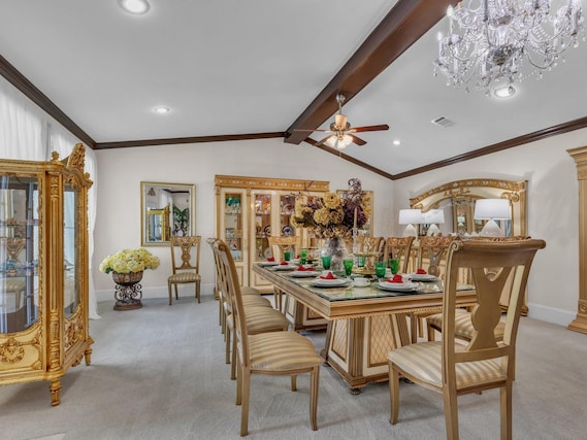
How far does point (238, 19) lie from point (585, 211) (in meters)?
3.95

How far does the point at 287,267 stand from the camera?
2815mm

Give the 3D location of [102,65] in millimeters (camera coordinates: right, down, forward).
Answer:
(-1584, -1288, 2765)

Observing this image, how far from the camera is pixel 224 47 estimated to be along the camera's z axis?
2.68m

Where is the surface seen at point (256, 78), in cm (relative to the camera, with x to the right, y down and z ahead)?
(-38, -145, 335)

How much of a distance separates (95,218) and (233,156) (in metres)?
2.31

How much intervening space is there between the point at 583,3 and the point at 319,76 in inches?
84.6

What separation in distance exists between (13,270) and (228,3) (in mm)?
2197

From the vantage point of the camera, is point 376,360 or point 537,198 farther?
point 537,198

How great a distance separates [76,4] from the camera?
2040mm

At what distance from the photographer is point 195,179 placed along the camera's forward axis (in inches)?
216

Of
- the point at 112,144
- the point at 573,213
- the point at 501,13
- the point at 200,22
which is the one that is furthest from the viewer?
the point at 112,144

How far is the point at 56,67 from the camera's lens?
8.98 feet

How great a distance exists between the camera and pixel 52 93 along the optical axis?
3.22m

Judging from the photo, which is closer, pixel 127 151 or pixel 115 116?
pixel 115 116

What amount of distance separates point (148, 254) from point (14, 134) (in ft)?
7.30

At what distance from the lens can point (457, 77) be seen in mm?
2473

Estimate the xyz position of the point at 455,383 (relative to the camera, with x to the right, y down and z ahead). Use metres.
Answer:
(0.71, 0.72, 1.40)

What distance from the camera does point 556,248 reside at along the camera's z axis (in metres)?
3.76

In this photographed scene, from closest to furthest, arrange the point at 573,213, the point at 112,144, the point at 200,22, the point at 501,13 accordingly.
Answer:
the point at 501,13 < the point at 200,22 < the point at 573,213 < the point at 112,144

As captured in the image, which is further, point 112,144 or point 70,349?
point 112,144

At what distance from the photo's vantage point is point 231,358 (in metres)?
2.61

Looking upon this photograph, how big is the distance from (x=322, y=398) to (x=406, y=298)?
3.10 ft
